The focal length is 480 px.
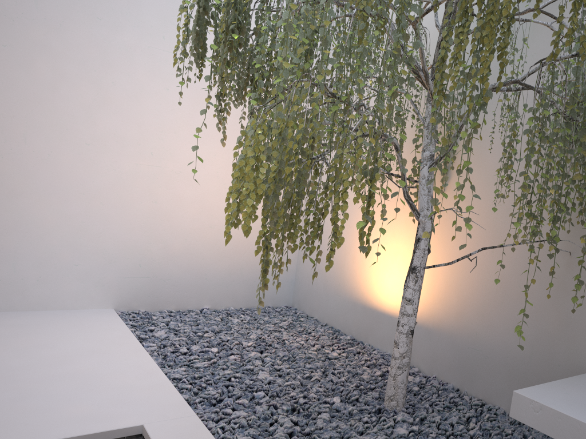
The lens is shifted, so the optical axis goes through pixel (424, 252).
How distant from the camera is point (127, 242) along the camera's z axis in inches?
146

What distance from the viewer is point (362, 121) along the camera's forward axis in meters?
1.53

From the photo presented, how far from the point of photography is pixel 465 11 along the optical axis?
1.63 meters

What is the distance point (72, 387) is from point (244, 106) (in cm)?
155

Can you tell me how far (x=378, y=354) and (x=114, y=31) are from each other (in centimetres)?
302

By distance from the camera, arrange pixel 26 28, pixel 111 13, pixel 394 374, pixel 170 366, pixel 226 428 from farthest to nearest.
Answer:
pixel 111 13
pixel 26 28
pixel 170 366
pixel 394 374
pixel 226 428

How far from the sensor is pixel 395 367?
99.5 inches

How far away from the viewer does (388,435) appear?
7.48 ft

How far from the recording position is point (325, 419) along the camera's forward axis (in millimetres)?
2312

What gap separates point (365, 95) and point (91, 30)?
195cm

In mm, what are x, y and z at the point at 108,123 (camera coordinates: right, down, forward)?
(-2350, -940, 3506)

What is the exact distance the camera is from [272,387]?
266 centimetres

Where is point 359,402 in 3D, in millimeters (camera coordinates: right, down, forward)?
(-362, 821, 2619)

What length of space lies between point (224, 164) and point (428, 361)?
246 cm

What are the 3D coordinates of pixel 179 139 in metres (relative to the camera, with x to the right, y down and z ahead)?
(-2.00, -0.89, 3.83)

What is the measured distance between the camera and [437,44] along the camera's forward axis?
2.35 metres

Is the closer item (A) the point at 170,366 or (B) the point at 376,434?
(B) the point at 376,434

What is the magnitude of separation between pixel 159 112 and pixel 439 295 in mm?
2623

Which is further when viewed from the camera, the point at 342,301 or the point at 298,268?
the point at 298,268

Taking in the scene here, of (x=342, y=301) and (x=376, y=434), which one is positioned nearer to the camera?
(x=376, y=434)

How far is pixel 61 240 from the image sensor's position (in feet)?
11.2

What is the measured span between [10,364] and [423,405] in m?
2.12

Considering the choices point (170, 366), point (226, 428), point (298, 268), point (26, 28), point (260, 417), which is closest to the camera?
point (226, 428)
